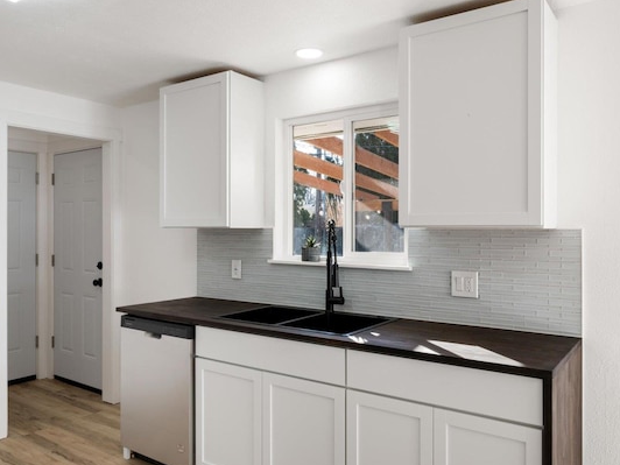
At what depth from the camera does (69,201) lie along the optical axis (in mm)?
4398

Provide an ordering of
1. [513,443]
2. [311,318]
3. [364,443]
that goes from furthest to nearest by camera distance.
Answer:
1. [311,318]
2. [364,443]
3. [513,443]

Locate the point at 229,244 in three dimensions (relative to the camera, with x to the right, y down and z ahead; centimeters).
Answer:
(-52, 8, 336)

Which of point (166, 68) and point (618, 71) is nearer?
point (618, 71)

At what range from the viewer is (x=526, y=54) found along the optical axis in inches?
80.7

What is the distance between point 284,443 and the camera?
2347 millimetres

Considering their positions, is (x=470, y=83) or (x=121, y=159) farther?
(x=121, y=159)

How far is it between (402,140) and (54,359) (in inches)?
151

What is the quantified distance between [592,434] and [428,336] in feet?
2.51

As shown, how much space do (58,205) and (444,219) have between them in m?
3.58

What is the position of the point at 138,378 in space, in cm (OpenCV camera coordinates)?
(-97, 82, 291)

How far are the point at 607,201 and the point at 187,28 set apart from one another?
6.51ft

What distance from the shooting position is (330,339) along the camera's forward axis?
2179mm

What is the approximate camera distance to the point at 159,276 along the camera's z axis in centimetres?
377

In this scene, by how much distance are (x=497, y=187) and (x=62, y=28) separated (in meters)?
2.08

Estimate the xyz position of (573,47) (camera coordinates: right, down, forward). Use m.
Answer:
(1.10, -0.78, 2.22)

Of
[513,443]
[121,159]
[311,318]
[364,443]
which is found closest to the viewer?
[513,443]

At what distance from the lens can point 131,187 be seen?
3927mm

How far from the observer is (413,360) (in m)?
1.98

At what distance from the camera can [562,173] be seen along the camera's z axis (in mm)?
2254

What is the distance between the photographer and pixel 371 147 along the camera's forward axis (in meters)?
2.86

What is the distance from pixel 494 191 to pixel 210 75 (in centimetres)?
184

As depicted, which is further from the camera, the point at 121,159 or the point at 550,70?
the point at 121,159
